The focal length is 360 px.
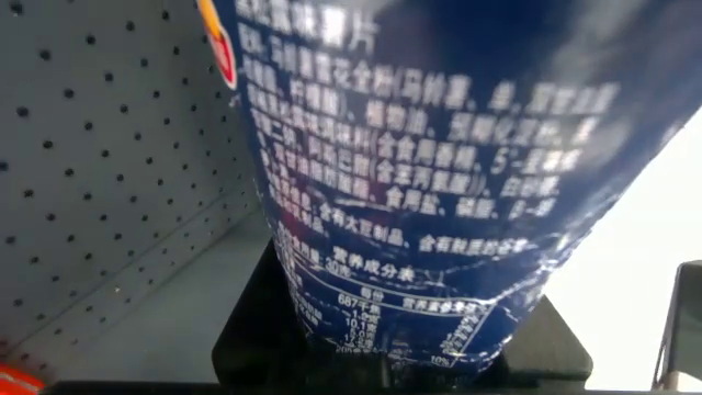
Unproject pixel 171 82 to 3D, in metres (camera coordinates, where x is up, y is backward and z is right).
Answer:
(0.088, -0.270, -0.133)

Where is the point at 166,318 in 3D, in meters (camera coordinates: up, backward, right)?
(-0.112, -0.341, -0.173)

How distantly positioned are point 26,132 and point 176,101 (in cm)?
9.6

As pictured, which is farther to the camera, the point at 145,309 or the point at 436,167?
the point at 145,309

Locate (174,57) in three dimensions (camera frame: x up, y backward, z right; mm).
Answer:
(104, -264, -127)

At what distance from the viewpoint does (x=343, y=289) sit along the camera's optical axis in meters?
0.060

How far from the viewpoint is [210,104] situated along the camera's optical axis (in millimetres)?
311

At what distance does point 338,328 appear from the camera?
2.70 inches

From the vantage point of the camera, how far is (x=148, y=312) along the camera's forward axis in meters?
0.345

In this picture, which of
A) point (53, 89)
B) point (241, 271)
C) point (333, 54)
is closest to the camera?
point (333, 54)

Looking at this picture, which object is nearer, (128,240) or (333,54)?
(333,54)

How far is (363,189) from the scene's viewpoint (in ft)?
0.151

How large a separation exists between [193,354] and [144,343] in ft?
0.152

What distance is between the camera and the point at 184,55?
0.886 ft

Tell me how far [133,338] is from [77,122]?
0.201 meters

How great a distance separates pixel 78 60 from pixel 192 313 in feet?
0.764

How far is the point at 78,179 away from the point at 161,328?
0.160 meters

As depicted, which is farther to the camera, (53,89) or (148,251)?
(148,251)

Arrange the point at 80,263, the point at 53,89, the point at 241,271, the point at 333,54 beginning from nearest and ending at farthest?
the point at 333,54, the point at 53,89, the point at 80,263, the point at 241,271

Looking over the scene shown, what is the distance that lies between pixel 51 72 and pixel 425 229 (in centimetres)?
25.1

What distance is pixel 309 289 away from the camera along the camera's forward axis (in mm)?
65

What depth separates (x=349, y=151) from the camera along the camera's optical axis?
0.142 ft

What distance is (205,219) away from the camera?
37.5cm
